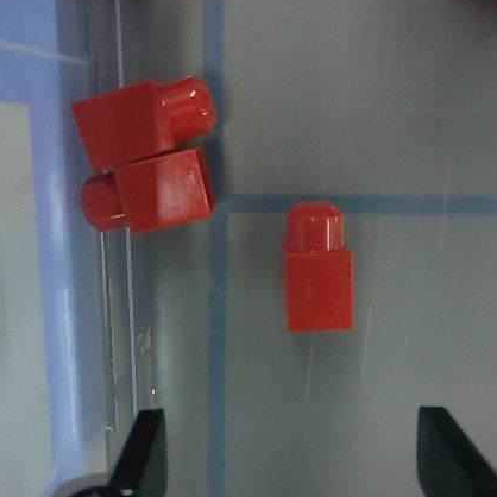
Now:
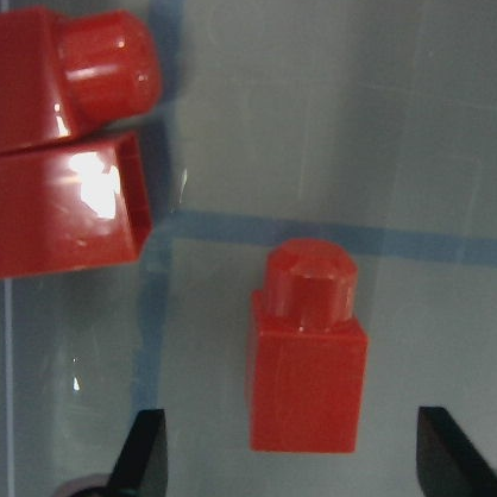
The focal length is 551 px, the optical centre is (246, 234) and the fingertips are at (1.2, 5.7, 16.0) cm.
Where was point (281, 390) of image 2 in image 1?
[302, 289]
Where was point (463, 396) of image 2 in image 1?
[434, 298]
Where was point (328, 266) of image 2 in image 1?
[325, 213]
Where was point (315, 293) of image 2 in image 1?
[318, 228]
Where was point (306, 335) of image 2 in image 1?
[314, 254]
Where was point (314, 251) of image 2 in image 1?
[316, 206]
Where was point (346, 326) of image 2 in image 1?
[339, 247]
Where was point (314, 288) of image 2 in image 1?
[317, 225]
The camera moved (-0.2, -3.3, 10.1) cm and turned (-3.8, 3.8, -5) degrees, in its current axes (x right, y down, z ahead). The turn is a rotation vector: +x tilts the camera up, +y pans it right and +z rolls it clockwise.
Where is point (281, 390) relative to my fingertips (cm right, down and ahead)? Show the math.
Same point in image 1: (302, 289)
Lens distortion: small
With the camera's turn undone = (302, 289) rotated by (3.8, -3.8, 5) degrees = (262, 255)
Shift in y = 255 - 390 = -135 px
Pixels from centre = 255 - 234 = 21 px
Depth = (focal length × move down - pixels from centre × move ahead) / shift = (551 × (-3.3) - 21 × 10.1) / (-135) = (-1818.3 - 212.1) / (-135) = -2030.4 / (-135) = 15.0 cm
Right of the camera = (x - centre x) × depth / focal length = (281 - 246) × 15.0 / 551 = 1.0 cm
Down from the camera = (y - centre y) × depth / focal length = (390 - 234) × 15.0 / 551 = 4.2 cm
From the fingertips = (right, down, depth) - fingertips = (1.0, 4.2, 15.0) - (1.2, 5.7, 16.0) = (-0.2, -1.5, -1.0) cm
If I closed now, would that point be between the fingertips? maybe
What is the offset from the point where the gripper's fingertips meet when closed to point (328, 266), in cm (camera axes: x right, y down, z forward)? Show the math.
Same point in image 1: (325, 213)
Lens distortion: small
With the camera's turn undone = (325, 213) rotated by (3.8, -3.8, 5) degrees = (291, 182)
Shift in y = 182 - 266 = -84 px
Pixels from centre = 182 - 234 = -52 px
Depth = (focal length × move down - pixels from centre × move ahead) / shift = (551 × (-3.3) - (-52) × 10.1) / (-84) = (-1818.3 - (-525.2)) / (-84) = -1293.1 / (-84) = 15.4 cm
Right of the camera = (x - centre x) × depth / focal length = (328 - 246) × 15.4 / 551 = 2.3 cm
Down from the camera = (y - centre y) × depth / focal length = (266 - 234) × 15.4 / 551 = 0.9 cm
From the fingertips = (right, down, depth) - fingertips = (2.3, 0.9, 15.4) - (1.2, 5.7, 16.0) = (1.1, -4.8, -0.6) cm
If I closed now, would that point be between the fingertips? no
